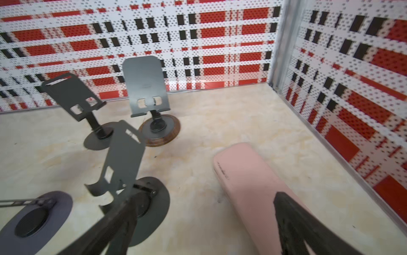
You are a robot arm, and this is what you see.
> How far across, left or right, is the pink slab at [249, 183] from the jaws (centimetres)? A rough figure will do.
6 centimetres to the right
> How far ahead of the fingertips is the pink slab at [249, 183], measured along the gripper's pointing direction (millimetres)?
roughly 72 millimetres
